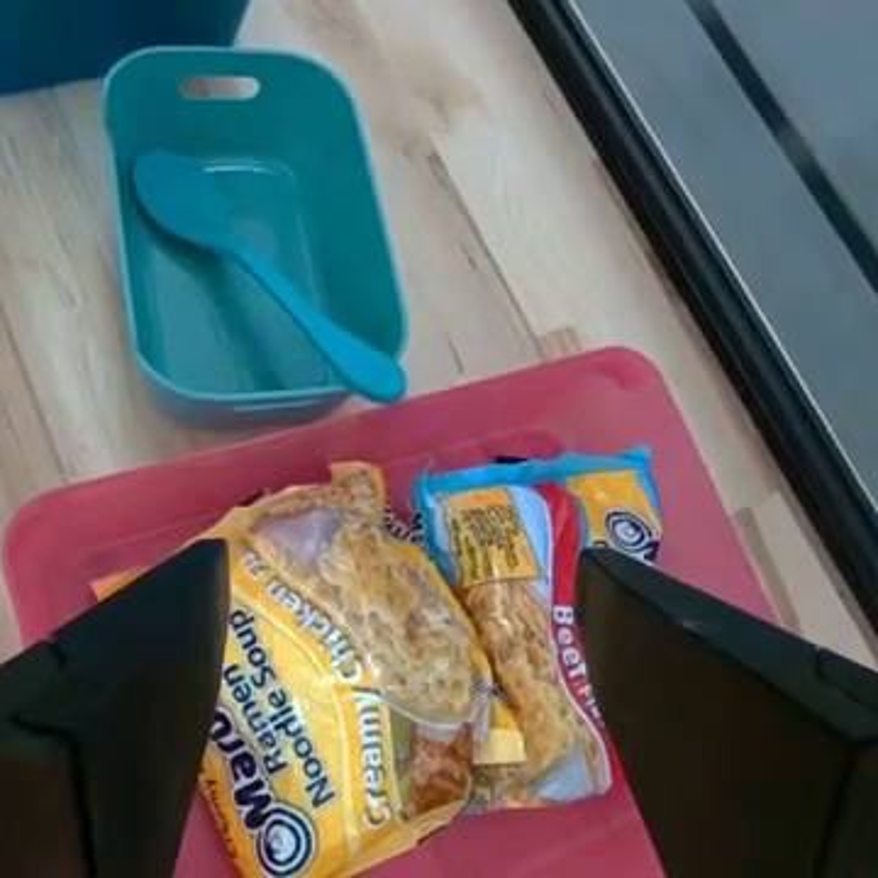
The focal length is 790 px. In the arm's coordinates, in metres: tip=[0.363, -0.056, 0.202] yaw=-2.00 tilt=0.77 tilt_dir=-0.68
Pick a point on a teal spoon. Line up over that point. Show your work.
Teal spoon: at (181, 198)
Going straight down, the gripper lands at: (243, 684)
Gap right in the image ≈ -0.034 m
Gap up in the image ≈ 0.212 m
Image right, in the arm's axes = (cos(yaw), sin(yaw)) = (cos(-2.00), sin(-2.00)) = (-0.416, -0.909)
Image up, in the arm's axes = (-sin(yaw), cos(yaw)) = (0.909, -0.416)
Move = gap right · image right + gap up · image up = -0.034 · (-0.416, -0.909) + 0.212 · (0.909, -0.416) = (0.207, -0.057) m
Goal = tip + move = (0.363, -0.056) + (0.207, -0.057) = (0.570, -0.113) m
Distance to move = √(0.207² + (-0.057)²) = 0.215 m
Already lined up (within 0.02 m)? 0.215 ≥ 0.02, so no
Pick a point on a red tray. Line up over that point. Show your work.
Red tray: at (588, 403)
Going straight down, the gripper lands at: (243, 684)
Gap right in the image ≈ 0.143 m
Gap up in the image ≈ 0.119 m
Image right, in the arm's axes = (cos(yaw), sin(yaw)) = (cos(-2.00), sin(-2.00)) = (-0.416, -0.909)
Image up, in the arm's axes = (-sin(yaw), cos(yaw)) = (0.909, -0.416)
Move = gap right · image right + gap up · image up = 0.143 · (-0.416, -0.909) + 0.119 · (0.909, -0.416) = (0.049, -0.179) m
Goal = tip + move = (0.363, -0.056) + (0.049, -0.179) = (0.412, -0.235) m
Distance to move = √(0.049² + (-0.179)²) = 0.186 m
Already lined up (within 0.02 m)? 0.186 ≥ 0.02, so no
